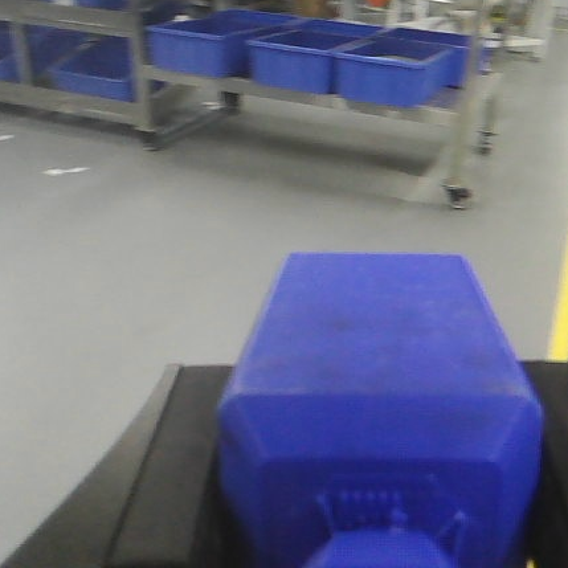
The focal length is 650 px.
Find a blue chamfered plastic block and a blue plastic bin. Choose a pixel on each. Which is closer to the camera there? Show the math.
Blue chamfered plastic block: at (380, 416), depth ≈ 8.3 cm
Blue plastic bin: at (204, 45), depth ≈ 249.2 cm
Compare the depths: 8.3 < 249.2
Closer to the camera: blue chamfered plastic block
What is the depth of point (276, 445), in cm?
8.0
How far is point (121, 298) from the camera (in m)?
1.891
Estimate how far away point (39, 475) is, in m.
1.367
